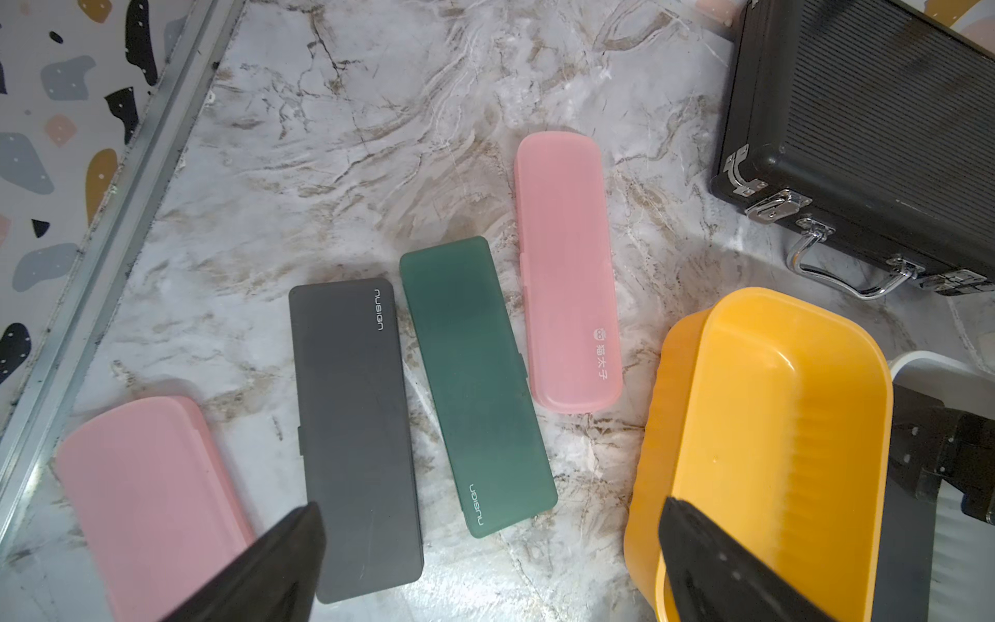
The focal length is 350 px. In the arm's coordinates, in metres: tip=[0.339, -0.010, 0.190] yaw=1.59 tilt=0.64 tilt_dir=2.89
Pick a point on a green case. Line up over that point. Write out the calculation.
Green case: at (474, 364)
Going straight down, the gripper lands at: (449, 433)
Gap right in the picture ≈ 0.018 m
Gap up in the picture ≈ 0.046 m
Picture right, in the arm's axes = (cos(yaw), sin(yaw)) = (cos(1.59), sin(1.59)) = (-0.019, 1.000)
Picture up, in the arm's axes = (-sin(yaw), cos(yaw)) = (-1.000, -0.019)
Move = gap right × picture right + gap up × picture up = 0.018 × (-0.019, 1.000) + 0.046 × (-1.000, -0.019) = (-0.046, 0.017) m
Target = tip + move = (0.339, -0.010) + (-0.046, 0.017) = (0.293, 0.007) m
Distance to move = √((-0.046)² + 0.017²) = 0.049 m
Lined up to begin with (within 0.02 m)? 0.049 ≥ 0.02, so no
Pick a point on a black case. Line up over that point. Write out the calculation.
Black case: at (354, 433)
Going straight down, the gripper lands at: (449, 433)
Gap right in the picture ≈ -0.064 m
Gap up in the picture ≈ 0.003 m
Picture right, in the arm's axes = (cos(yaw), sin(yaw)) = (cos(1.59), sin(1.59)) = (-0.019, 1.000)
Picture up, in the arm's axes = (-sin(yaw), cos(yaw)) = (-1.000, -0.019)
Move = gap right × picture right + gap up × picture up = -0.064 × (-0.019, 1.000) + 0.003 × (-1.000, -0.019) = (-0.002, -0.064) m
Target = tip + move = (0.339, -0.010) + (-0.002, -0.064) = (0.337, -0.074) m
Distance to move = √((-0.002)² + (-0.064)²) = 0.064 m
Lined up to begin with (within 0.02 m)? 0.064 ≥ 0.02, so no
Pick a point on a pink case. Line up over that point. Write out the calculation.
Pink case: at (568, 277)
Going straight down, the gripper lands at: (449, 433)
Gap right in the picture ≈ 0.095 m
Gap up in the picture ≈ 0.111 m
Picture right, in the arm's axes = (cos(yaw), sin(yaw)) = (cos(1.59), sin(1.59)) = (-0.019, 1.000)
Picture up, in the arm's axes = (-sin(yaw), cos(yaw)) = (-1.000, -0.019)
Move = gap right × picture right + gap up × picture up = 0.095 × (-0.019, 1.000) + 0.111 × (-1.000, -0.019) = (-0.113, 0.093) m
Target = tip + move = (0.339, -0.010) + (-0.113, 0.093) = (0.226, 0.083) m
Distance to move = √((-0.113)² + 0.093²) = 0.146 m
Lined up to begin with (within 0.02 m)? 0.146 ≥ 0.02, so no
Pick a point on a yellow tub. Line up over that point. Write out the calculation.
Yellow tub: at (768, 426)
Going straight down, the gripper lands at: (449, 433)
Gap right in the picture ≈ 0.288 m
Gap up in the picture ≈ -0.007 m (measured in the arm's xy plane; from this camera angle, the point appears above the landing spot)
Picture right, in the arm's axes = (cos(yaw), sin(yaw)) = (cos(1.59), sin(1.59)) = (-0.019, 1.000)
Picture up, in the arm's axes = (-sin(yaw), cos(yaw)) = (-1.000, -0.019)
Move = gap right × picture right + gap up × picture up = 0.288 × (-0.019, 1.000) + (-0.007) × (-1.000, -0.019) = (0.002, 0.288) m
Target = tip + move = (0.339, -0.010) + (0.002, 0.288) = (0.341, 0.278) m
Distance to move = √(0.002² + 0.288²) = 0.288 m
Lined up to begin with (within 0.02 m)? 0.288 ≥ 0.02, so no
